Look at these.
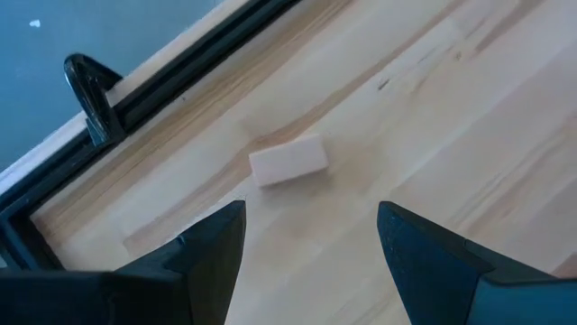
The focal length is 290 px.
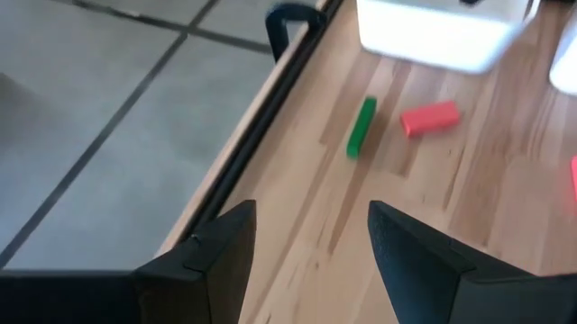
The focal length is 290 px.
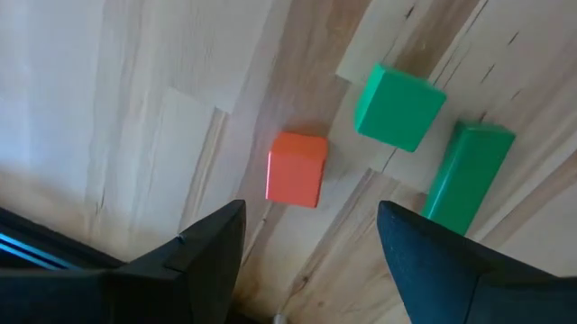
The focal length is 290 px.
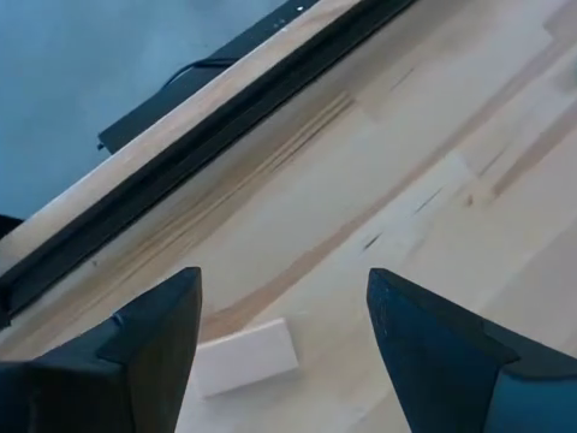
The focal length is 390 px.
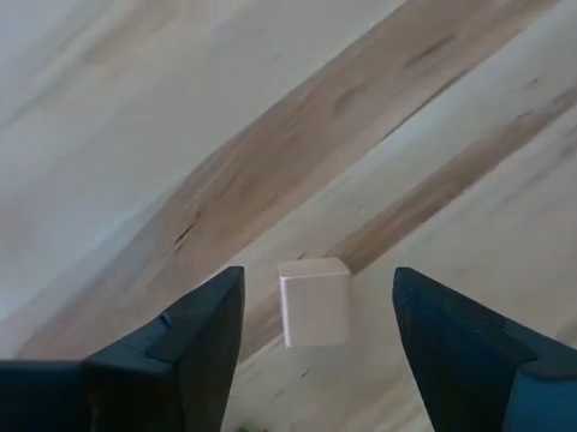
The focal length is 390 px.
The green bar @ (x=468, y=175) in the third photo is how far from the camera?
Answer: 0.155m.
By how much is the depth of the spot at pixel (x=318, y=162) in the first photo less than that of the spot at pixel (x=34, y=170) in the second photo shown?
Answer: 1.412m.
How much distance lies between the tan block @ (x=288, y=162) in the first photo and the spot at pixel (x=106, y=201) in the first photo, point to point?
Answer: 0.166m.
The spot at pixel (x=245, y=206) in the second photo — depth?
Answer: 0.098m.
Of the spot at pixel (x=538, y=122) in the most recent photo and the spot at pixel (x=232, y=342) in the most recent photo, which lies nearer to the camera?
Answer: The spot at pixel (x=232, y=342) in the most recent photo.
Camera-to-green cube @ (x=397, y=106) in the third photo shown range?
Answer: 0.131m.
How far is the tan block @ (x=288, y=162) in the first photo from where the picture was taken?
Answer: 0.240m.
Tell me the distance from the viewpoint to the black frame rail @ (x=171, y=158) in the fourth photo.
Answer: 0.240m.
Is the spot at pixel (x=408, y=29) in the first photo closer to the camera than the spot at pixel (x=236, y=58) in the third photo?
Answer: No.
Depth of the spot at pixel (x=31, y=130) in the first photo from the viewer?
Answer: 1.159m.
